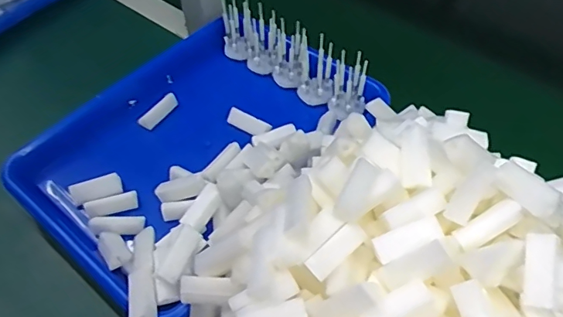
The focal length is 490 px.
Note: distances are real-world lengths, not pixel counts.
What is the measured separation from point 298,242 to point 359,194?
53mm

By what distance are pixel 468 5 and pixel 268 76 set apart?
41.21 inches

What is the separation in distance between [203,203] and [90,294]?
0.133 meters

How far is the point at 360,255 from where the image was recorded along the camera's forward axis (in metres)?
0.351

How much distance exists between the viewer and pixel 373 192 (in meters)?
0.331

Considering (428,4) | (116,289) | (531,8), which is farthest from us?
(428,4)

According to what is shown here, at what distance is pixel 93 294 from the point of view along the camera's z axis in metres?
0.440

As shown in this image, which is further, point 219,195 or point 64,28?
point 64,28

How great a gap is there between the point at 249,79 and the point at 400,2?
59.66 inches

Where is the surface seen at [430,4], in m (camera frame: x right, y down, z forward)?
(0.533, -0.552, 1.739)

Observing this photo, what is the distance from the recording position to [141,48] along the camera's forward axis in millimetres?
768

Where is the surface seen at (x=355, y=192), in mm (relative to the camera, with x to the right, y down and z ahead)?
(50, 23, 327)

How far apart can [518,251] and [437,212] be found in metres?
0.056

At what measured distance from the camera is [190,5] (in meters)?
0.671

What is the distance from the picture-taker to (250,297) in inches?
12.52

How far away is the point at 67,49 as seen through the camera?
734 mm

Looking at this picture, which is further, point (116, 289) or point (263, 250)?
point (116, 289)

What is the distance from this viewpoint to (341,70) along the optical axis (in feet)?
1.631

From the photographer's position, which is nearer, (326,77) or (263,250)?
(263,250)

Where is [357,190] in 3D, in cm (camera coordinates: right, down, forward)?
(5.1, 2.2, 32.8)

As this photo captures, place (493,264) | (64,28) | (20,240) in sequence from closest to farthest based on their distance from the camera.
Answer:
1. (493,264)
2. (20,240)
3. (64,28)

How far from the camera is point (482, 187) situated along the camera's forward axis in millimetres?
327

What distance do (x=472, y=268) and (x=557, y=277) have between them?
0.053 m
